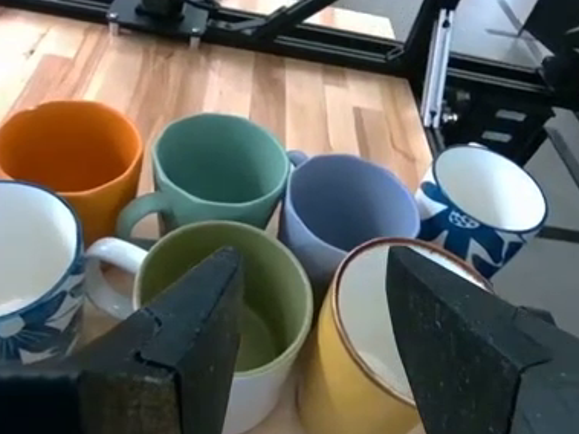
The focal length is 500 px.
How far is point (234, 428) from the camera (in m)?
0.28
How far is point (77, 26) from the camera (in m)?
0.65
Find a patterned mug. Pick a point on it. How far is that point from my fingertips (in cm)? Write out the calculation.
Where the fingertips would meet: pixel (322, 269), depth ≈ 11.0 cm
Patterned mug: pixel (481, 204), depth ≈ 32.9 cm
Ahead = object depth - fingertip depth = 32.9 - 11.0 = 21.9 cm
Right of the fingertips ≈ 12.6 cm
Down from the fingertips ≈ -0.5 cm
Total distance = √(ahead² + right² + down²) = √(21.9² + 12.6² + (-0.5)²) = 25.3 cm
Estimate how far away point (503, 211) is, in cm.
32.9
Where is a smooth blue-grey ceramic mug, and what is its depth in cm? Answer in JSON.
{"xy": [350, 207], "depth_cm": 36.8}
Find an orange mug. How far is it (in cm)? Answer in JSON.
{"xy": [67, 147], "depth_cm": 34.2}
